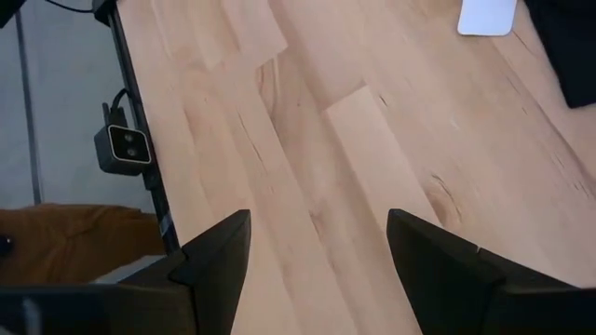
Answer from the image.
[INFO] wrist-cam end effector alignment to the small white tag: 5.3 inches right, then 3.4 inches up
[INFO] the small white tag camera distance: 8.9 inches
